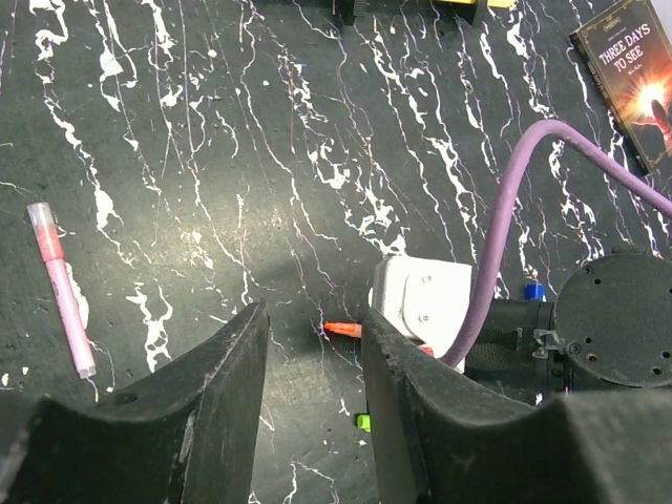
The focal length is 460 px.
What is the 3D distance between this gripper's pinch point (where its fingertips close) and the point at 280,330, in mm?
220

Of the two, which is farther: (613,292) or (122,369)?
(122,369)

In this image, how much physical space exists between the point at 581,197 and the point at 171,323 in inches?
18.77

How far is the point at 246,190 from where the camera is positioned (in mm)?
365

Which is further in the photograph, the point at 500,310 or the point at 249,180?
the point at 249,180

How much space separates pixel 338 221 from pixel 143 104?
0.181 meters

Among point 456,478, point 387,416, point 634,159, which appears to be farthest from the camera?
point 634,159

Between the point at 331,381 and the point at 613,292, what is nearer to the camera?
the point at 613,292

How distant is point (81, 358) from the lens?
0.955 ft

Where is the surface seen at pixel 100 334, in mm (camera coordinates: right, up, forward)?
(-162, -57, 305)

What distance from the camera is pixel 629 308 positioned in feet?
0.633

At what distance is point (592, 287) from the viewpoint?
202 millimetres

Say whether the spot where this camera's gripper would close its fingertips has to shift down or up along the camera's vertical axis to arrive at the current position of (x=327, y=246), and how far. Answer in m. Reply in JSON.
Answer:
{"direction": "up", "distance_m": 0.025}

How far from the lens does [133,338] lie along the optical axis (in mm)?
313

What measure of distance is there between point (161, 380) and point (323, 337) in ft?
0.985

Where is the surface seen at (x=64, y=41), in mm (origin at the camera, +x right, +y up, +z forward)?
(-196, 152, 319)

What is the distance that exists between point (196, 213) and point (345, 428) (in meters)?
0.212

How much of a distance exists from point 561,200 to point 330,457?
38.3cm

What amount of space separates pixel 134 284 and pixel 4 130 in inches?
5.26

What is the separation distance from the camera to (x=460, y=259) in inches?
17.77

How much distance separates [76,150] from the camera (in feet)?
1.025

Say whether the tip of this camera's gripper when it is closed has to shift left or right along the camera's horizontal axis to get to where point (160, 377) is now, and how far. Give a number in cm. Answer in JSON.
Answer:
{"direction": "left", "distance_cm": 2.5}

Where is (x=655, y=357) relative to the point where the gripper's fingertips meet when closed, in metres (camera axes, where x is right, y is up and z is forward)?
(0.135, -0.022, 0.034)

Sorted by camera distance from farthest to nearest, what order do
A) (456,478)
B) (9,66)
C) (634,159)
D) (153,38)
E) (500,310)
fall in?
(634,159) → (153,38) → (9,66) → (500,310) → (456,478)

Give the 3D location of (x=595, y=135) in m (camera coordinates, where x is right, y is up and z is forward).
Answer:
(0.322, 0.144, 0.572)

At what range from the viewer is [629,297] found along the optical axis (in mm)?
195

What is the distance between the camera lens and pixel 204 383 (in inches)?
3.13
